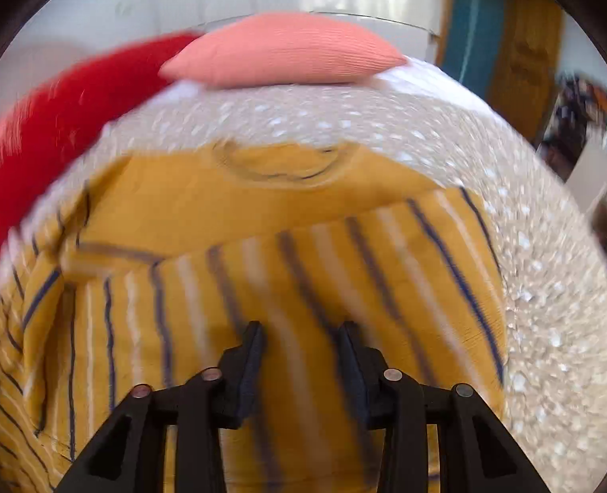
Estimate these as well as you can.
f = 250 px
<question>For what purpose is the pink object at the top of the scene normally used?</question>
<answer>Resting or supporting the head</answer>
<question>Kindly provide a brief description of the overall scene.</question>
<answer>A mustard-yellow garment with dark and pale stripes lies partly folded on a bed with a beige, speckled cover. A pink cushion and a red item rest behind it, and a brown door and a cluttered area appear in the blurred background. Two black gripper fingers extend into view from the bottom of the image.</answer>
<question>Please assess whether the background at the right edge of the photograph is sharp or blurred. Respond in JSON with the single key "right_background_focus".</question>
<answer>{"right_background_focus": "blurred"}</answer>
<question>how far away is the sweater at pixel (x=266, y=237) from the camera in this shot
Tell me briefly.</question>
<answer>Somewhere near 14.0cm.</answer>
